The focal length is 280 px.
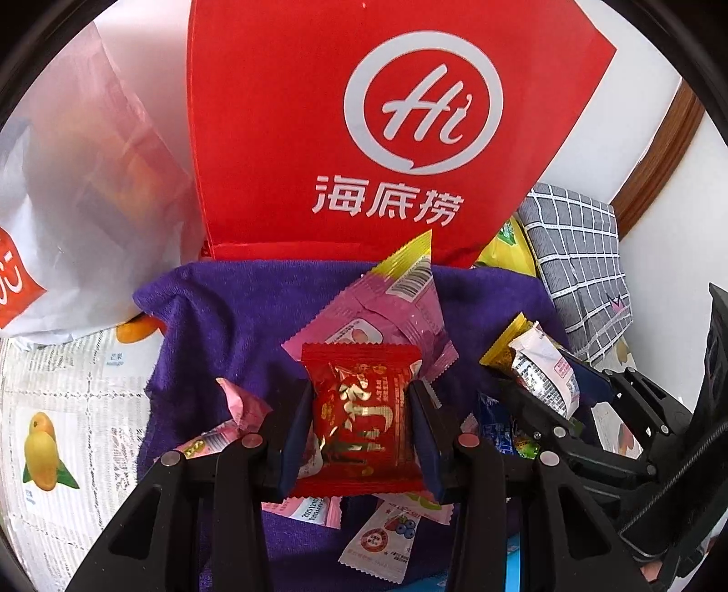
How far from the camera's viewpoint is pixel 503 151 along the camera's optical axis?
0.427 ft

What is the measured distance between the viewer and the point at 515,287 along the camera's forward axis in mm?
244

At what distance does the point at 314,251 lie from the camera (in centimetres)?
18.5

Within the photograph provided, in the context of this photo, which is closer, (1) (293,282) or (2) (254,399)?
(2) (254,399)

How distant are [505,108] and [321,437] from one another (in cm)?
18.1

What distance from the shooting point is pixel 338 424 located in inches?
3.86

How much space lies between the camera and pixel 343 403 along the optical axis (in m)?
0.101

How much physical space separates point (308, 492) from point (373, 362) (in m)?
0.061

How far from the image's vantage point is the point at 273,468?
0.070m

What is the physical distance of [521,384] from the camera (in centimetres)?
13.5

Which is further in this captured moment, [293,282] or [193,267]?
[293,282]

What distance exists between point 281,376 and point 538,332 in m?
0.176

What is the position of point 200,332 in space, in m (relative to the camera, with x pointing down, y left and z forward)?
(0.010, 0.101, 0.157)

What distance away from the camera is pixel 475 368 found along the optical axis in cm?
21.5

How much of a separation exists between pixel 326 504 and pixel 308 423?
60 mm

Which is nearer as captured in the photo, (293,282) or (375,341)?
(375,341)

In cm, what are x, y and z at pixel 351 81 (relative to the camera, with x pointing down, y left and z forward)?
(-10.0, 0.3, 8.8)

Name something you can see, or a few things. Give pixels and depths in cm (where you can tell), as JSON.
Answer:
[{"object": "red snack packet", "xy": [360, 418], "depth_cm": 9.9}, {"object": "purple towel", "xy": [228, 319], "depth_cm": 17.5}, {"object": "white packet", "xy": [541, 374], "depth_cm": 13.8}, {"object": "bench", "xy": [54, 410]}, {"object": "white plastic bag", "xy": [78, 195]}, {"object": "large pink pouch", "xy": [386, 313], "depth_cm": 13.4}]
